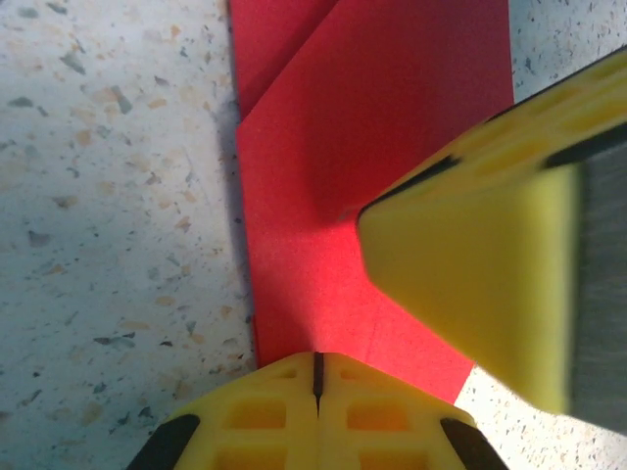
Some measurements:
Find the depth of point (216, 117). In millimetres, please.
77
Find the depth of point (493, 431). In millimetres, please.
146
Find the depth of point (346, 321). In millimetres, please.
99
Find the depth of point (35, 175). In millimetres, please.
62
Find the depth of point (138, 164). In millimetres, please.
70
